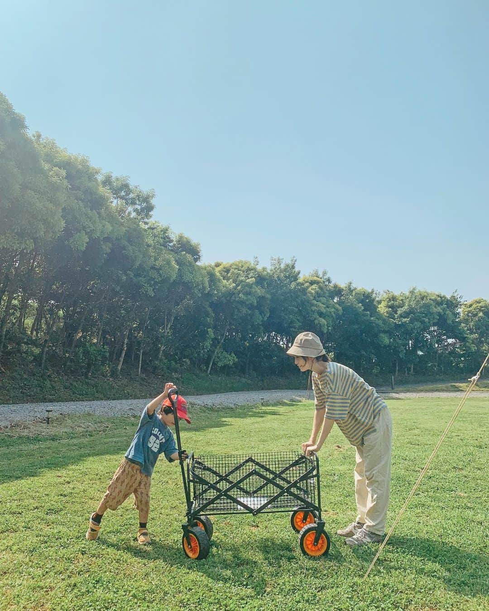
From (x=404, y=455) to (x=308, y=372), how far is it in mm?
31768

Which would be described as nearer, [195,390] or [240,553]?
[240,553]

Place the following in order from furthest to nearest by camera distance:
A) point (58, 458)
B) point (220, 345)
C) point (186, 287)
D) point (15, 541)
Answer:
point (220, 345)
point (186, 287)
point (58, 458)
point (15, 541)

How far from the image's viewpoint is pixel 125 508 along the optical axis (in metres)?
5.29

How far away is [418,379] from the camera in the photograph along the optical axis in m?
44.3

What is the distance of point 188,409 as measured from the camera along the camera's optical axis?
725 inches

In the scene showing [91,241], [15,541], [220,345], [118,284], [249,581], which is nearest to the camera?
[249,581]

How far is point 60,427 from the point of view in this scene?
12.6 m

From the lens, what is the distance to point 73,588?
3436 millimetres

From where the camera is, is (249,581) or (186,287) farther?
(186,287)

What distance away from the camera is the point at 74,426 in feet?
42.5

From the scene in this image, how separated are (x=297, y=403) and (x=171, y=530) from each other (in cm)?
2018

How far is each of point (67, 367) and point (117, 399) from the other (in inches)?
155

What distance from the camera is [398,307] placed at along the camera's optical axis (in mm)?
48250

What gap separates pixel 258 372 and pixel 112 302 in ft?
58.9

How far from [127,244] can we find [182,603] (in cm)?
1910

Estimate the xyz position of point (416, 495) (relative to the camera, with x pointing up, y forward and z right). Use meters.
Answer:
(-2.67, 6.03, 2.42)

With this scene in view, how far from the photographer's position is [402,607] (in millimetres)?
3229

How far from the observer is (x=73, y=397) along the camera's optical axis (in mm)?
20312

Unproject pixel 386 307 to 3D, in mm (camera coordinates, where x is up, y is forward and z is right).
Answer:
(-280, 48281, 16005)

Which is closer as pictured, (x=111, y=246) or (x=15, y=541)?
(x=15, y=541)

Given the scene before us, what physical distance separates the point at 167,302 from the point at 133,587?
2470 centimetres

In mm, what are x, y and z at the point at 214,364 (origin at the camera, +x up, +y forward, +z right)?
(-4801, 34906, -2410)
